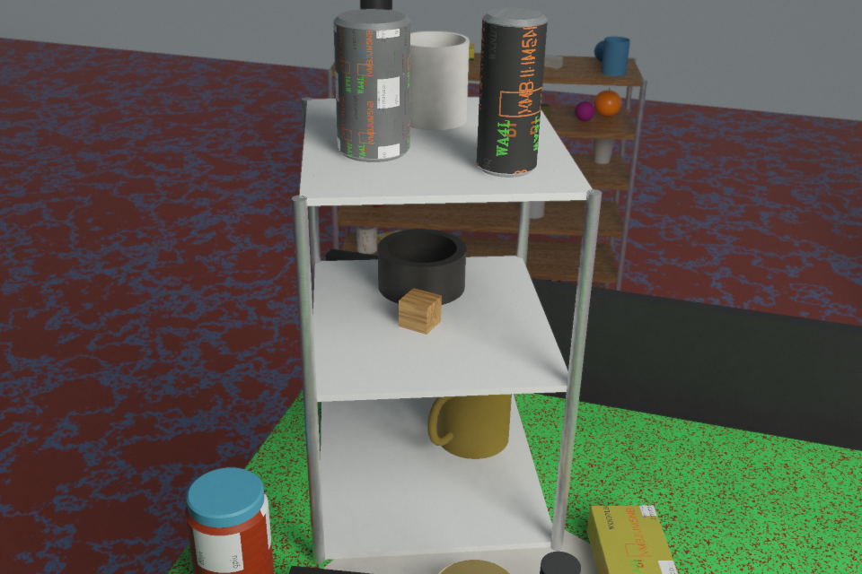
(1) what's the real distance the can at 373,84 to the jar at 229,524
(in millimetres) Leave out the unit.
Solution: 411
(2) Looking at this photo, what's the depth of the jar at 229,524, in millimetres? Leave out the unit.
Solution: 841
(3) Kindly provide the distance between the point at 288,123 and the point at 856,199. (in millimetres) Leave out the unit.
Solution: 2591
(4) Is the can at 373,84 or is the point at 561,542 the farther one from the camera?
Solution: point at 561,542
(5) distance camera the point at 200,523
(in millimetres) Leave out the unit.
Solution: 845
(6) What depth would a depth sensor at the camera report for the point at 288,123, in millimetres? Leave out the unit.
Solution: 4569
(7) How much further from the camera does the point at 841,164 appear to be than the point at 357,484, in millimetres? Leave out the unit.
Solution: 3149
